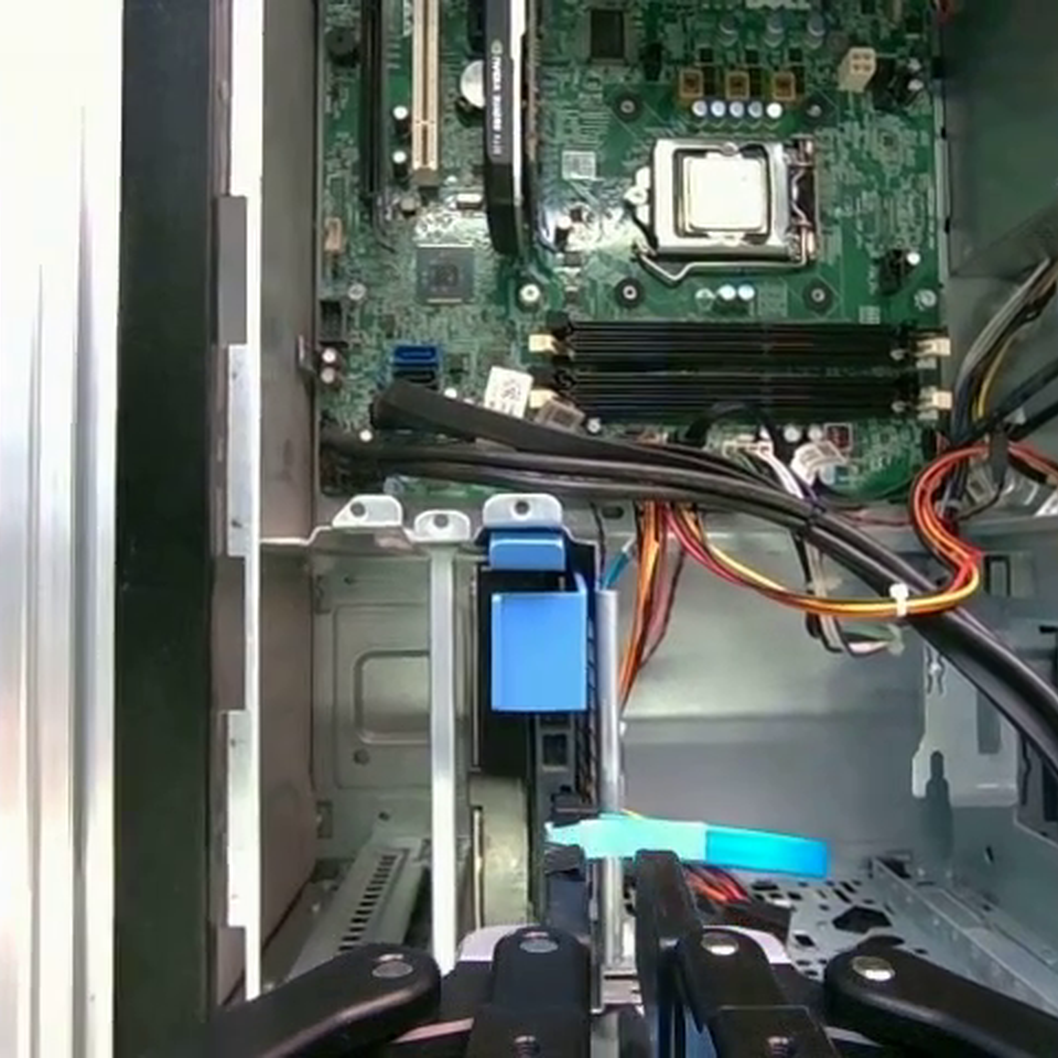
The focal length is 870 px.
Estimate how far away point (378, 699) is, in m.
0.34
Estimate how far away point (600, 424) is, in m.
0.33
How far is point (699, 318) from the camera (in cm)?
34.1
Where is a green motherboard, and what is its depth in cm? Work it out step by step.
Location: (633, 76)
Endpoints: (320, 214), (935, 206)
Apparent size = √((935 − 320)² + (214 − 206)²) = 615 px
Actual size ≈ 24.5 cm
Depth = focal length × actual size ÷ apparent size = 870 × 24.5 ÷ 615 = 34.7 cm
